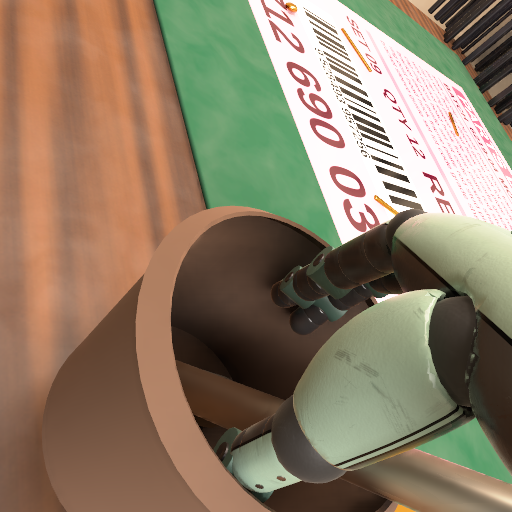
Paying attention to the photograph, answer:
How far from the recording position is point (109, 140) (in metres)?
0.32

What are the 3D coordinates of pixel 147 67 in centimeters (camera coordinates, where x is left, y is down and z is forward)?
(9.3, -16.1, 38.2)

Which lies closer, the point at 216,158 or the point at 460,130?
the point at 216,158

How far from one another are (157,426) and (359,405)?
0.05m

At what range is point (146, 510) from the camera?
12.7cm

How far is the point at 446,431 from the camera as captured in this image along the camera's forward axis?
0.253 feet

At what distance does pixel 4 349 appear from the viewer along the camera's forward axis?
21.0 centimetres

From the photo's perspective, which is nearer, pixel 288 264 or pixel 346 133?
pixel 288 264

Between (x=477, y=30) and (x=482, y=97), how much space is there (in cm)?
22.7

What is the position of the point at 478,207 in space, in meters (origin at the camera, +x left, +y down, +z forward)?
(-0.372, -0.081, 0.749)

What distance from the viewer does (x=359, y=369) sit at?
3.09 inches

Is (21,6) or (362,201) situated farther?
(362,201)

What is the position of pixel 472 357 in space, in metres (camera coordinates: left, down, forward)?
(-0.033, 0.015, 0.068)

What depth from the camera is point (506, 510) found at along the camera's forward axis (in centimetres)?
11.3

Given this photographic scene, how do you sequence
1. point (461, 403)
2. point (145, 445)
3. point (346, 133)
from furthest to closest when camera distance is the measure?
1. point (346, 133)
2. point (145, 445)
3. point (461, 403)

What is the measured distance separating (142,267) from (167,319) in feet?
0.57

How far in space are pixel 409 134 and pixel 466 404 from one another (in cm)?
70.2

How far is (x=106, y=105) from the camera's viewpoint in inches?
12.98

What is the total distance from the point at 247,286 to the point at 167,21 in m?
0.34

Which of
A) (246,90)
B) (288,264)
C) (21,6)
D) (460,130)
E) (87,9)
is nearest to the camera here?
(288,264)

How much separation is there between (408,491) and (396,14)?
1208mm

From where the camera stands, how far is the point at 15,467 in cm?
19.1

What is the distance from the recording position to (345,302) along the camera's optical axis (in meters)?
0.17
